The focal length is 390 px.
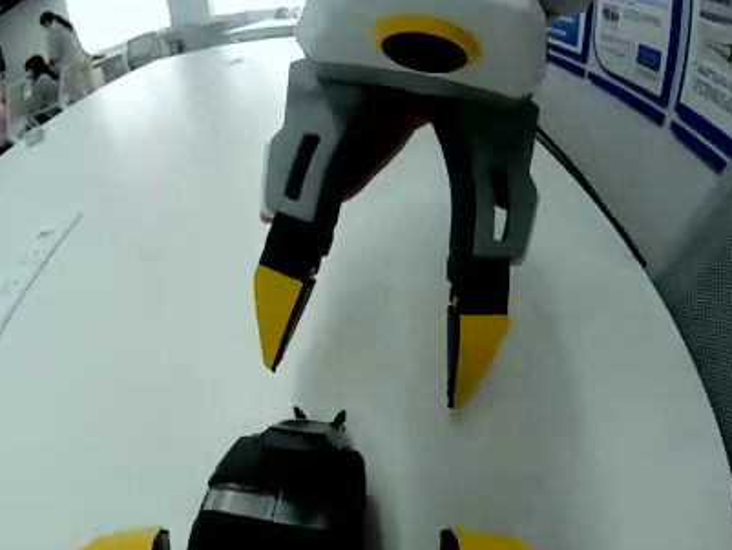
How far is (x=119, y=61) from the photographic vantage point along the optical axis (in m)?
3.518

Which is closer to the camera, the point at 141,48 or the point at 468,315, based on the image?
the point at 468,315

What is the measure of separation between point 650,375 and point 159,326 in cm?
34.3

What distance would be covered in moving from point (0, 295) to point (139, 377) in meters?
0.231

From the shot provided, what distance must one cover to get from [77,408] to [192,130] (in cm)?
46.7

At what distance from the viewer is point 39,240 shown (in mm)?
316

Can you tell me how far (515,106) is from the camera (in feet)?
0.429

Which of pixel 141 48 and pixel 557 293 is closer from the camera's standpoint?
pixel 557 293

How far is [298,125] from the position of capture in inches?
5.77

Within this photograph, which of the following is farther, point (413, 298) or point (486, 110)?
point (413, 298)

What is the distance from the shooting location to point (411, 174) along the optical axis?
392 millimetres

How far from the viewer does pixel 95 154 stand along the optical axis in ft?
1.636

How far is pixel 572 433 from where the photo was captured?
7.17 inches

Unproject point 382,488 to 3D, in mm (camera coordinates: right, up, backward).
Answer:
(9, -97, -159)

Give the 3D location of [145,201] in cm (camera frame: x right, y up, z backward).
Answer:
(-22.6, 8.5, -35.4)

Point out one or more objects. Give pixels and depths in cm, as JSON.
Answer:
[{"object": "tape measure", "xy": [274, 549], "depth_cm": 7.2}]

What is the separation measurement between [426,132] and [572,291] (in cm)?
31.2

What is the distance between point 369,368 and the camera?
0.689 feet
